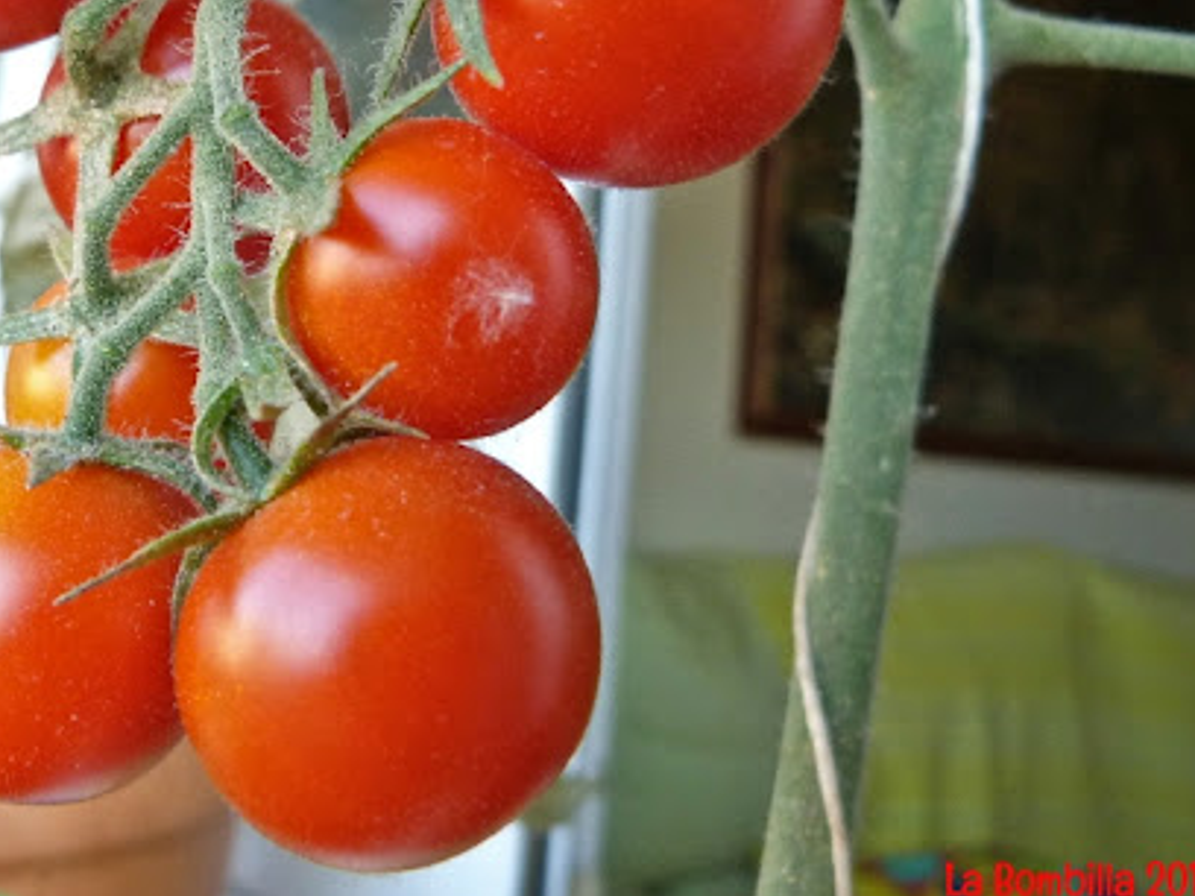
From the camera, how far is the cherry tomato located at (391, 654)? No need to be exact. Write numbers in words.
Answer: One hundred sixty-seven millimetres.
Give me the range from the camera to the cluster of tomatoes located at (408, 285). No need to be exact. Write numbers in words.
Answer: One hundred seventy-one millimetres.
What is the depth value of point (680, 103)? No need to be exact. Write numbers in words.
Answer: One hundred seventy-one millimetres.
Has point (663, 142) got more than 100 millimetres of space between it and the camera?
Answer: Yes.
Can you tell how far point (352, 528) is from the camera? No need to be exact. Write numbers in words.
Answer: One hundred sixty-eight millimetres.
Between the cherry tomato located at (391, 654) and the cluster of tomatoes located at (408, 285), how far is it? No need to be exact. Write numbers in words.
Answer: Twenty-seven millimetres.
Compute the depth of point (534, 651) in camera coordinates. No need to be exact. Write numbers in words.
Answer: One hundred sixty-seven millimetres.
